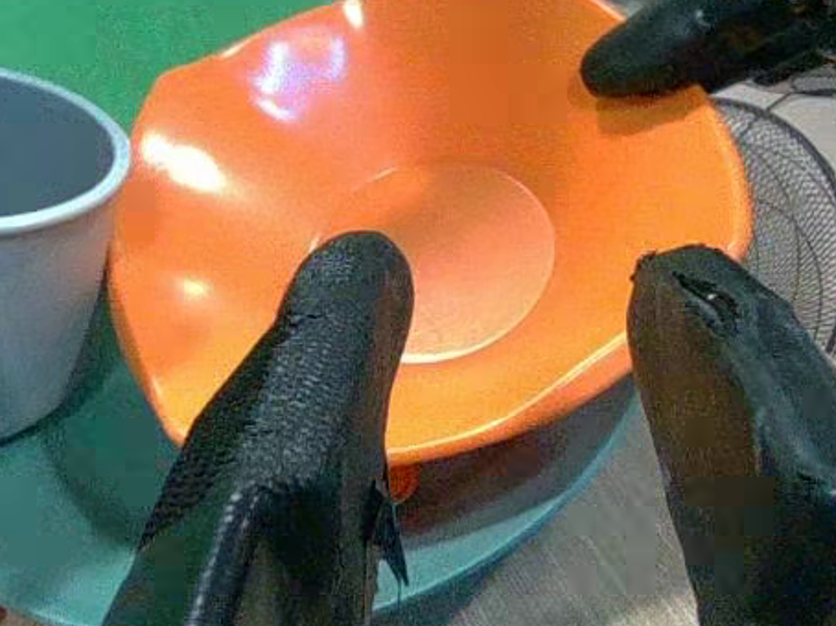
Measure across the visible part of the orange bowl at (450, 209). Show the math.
True size ≈ 18.9 cm
Edge pixels: (117, 324), (718, 117)
Size in the image = √((718 − 117)² + (324 − 117)²) = 636 px
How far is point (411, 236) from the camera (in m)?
0.289
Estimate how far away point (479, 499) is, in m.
0.205
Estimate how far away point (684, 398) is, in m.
0.082
